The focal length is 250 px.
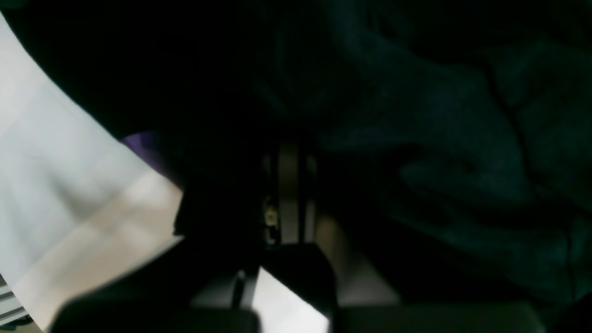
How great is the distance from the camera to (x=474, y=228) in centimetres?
10.6

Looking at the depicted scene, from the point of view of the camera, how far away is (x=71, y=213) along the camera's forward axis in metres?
0.15

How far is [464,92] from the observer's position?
9.6 centimetres

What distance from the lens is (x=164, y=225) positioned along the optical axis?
0.468 ft

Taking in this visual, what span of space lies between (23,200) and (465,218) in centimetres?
24.3

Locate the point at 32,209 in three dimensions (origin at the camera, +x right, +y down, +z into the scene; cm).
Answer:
(-16.2, 2.6, 15.3)

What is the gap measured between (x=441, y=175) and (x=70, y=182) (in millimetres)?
198

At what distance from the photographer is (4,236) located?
6.13 inches

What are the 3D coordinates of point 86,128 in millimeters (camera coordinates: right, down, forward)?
(-121, -22, 145)

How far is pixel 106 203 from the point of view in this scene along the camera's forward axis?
146 mm

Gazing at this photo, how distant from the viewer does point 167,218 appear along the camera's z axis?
0.14 meters

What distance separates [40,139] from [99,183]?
0.154 feet

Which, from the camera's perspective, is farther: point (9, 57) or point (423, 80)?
point (9, 57)

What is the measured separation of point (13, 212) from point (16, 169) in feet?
0.09

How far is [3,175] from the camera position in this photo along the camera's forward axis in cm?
15.3

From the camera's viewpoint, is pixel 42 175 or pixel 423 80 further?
pixel 42 175

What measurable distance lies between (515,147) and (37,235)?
0.26 meters

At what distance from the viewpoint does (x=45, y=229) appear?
0.15 meters

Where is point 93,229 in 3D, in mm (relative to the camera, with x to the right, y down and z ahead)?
(-120, 37, 148)

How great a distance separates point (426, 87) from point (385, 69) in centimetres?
1.7

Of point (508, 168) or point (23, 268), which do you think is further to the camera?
point (23, 268)
